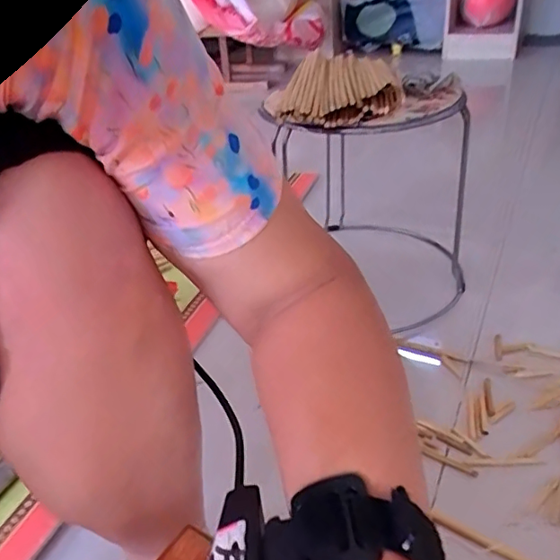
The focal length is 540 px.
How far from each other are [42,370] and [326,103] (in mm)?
544

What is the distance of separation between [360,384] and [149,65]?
16.3cm

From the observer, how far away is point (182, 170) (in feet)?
0.761

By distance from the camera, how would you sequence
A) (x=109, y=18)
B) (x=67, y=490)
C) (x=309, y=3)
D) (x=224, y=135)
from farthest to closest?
(x=309, y=3) > (x=67, y=490) > (x=224, y=135) > (x=109, y=18)

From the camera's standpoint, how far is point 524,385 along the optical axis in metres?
0.753

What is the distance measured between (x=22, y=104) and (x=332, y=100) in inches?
21.04

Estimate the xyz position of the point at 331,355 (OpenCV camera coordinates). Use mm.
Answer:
(25, 36, 260)

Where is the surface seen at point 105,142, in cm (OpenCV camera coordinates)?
(-6.9, -5.5, 21.6)

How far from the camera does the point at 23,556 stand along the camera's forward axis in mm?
563

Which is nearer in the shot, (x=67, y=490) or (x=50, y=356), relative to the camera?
(x=50, y=356)

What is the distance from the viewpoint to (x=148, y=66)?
20.3cm

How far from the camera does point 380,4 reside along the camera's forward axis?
2050 millimetres

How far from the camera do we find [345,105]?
0.656m

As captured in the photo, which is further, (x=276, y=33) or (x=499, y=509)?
(x=276, y=33)

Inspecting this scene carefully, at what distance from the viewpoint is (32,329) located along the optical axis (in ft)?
0.726

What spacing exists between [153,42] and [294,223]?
11.4 cm

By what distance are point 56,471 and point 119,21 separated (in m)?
0.219

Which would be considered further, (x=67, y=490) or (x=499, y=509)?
(x=499, y=509)

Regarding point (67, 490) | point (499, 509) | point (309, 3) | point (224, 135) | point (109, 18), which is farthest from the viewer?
point (309, 3)

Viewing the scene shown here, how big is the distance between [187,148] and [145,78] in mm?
33

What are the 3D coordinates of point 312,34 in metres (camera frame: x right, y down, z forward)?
(0.114, -0.856, 1.900)

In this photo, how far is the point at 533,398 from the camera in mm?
727

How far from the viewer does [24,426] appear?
25.8 centimetres
